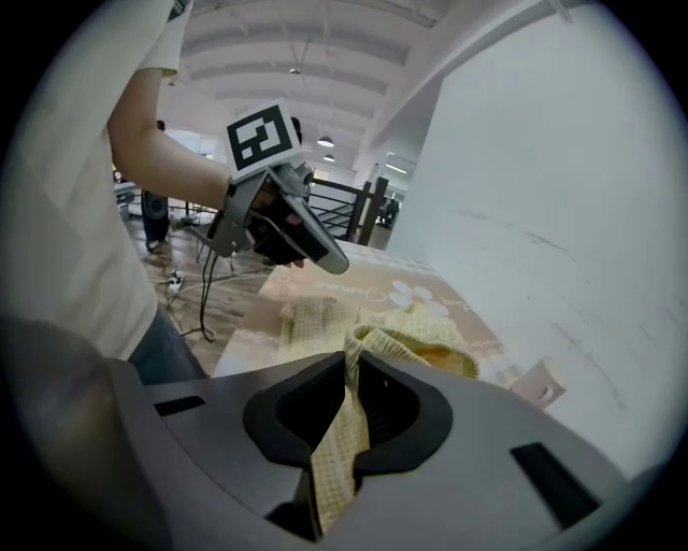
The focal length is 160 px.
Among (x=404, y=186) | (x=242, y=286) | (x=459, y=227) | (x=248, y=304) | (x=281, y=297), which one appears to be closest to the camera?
(x=281, y=297)

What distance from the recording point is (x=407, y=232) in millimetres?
1001

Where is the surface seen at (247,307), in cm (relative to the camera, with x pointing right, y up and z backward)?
(-83.7, -26.6, -117.6)

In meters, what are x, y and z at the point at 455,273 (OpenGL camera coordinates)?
(0.401, 0.002, -0.565)

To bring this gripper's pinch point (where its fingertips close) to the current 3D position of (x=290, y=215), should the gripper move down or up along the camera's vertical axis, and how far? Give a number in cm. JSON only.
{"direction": "up", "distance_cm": 10.9}

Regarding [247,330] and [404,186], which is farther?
[404,186]

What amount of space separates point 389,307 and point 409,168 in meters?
4.682

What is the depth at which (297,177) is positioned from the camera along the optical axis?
15.0cm

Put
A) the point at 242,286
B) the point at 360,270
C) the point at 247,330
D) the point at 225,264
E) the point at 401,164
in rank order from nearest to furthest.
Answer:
the point at 247,330, the point at 360,270, the point at 242,286, the point at 225,264, the point at 401,164

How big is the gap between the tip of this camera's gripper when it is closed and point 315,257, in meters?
0.100

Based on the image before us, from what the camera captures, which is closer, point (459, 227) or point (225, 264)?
point (459, 227)

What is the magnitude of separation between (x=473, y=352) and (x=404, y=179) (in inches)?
189.68

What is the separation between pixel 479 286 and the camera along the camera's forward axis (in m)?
0.446

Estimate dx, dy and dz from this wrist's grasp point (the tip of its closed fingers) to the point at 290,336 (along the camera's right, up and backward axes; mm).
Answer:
(-78, -34, -106)

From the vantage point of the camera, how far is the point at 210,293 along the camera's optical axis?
113.3 cm

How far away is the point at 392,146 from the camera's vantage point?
3313mm

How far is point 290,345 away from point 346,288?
196 millimetres

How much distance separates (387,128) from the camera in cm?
205.3

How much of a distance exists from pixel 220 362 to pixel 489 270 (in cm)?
66.1

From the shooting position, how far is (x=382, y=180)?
2.021 meters

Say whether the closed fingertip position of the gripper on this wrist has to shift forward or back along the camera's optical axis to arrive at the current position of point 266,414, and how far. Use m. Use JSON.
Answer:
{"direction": "back", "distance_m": 0.065}

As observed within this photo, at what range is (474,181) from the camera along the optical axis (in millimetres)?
504

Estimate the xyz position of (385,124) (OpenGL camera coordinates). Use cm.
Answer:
(54.4, 238.6, -201.2)

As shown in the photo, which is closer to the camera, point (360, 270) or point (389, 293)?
point (389, 293)

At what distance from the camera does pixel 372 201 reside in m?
2.178

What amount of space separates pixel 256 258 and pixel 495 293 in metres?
2.128

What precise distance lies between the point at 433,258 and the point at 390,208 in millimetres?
4581
